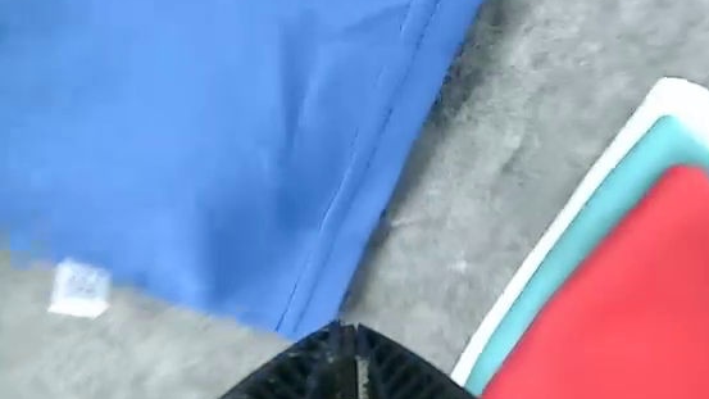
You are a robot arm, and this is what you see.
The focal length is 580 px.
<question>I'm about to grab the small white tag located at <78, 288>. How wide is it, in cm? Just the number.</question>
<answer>2.0</answer>
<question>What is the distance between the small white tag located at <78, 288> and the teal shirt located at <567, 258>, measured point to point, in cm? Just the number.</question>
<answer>16.5</answer>
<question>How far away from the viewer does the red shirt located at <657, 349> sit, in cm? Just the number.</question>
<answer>17.3</answer>
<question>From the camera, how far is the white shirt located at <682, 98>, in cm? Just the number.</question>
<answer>17.6</answer>
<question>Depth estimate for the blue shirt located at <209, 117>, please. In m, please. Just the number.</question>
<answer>0.184</answer>
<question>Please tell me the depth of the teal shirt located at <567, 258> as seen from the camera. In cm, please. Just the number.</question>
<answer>17.7</answer>
